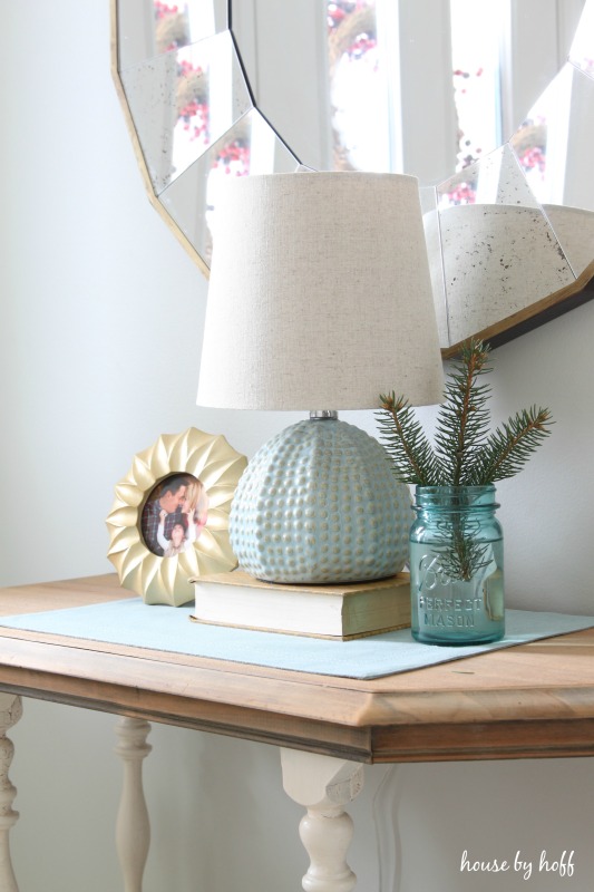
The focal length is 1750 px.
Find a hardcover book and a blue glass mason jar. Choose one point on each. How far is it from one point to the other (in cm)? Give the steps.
Hardcover book: pixel (303, 606), depth ≈ 152.8 cm
Blue glass mason jar: pixel (456, 566), depth ≈ 146.6 cm
Difference in the image plane ≈ 13.3 cm
Depth difference = 152.8 - 146.6 = 6.2 cm
Straight-line distance = √(difference in the image plane² + depth difference²) = √(13.3² + 6.2²) = 14.7 cm
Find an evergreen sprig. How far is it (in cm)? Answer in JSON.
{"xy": [461, 430], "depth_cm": 149.3}
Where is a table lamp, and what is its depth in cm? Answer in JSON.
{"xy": [318, 359], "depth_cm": 150.5}
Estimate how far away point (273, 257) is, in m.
1.52
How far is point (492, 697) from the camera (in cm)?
131.3
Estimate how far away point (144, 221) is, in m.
2.07
